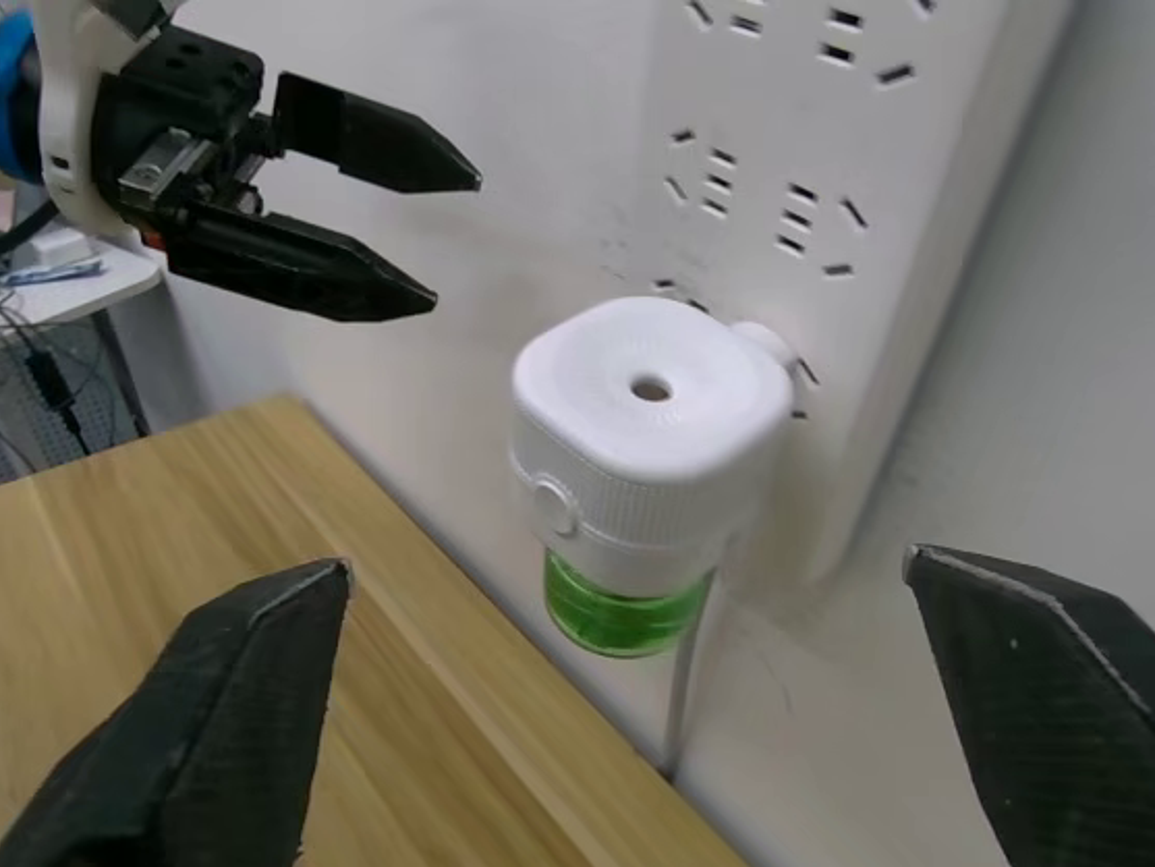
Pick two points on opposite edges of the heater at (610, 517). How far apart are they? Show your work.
Actual size ≈ 8.8 cm
Opposite edges: (571, 639), (680, 303)
Size in the image = √((680 − 571)² + (639 − 303)²) = 353 px
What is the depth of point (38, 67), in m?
0.228
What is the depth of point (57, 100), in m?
0.219
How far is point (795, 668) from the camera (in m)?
0.299
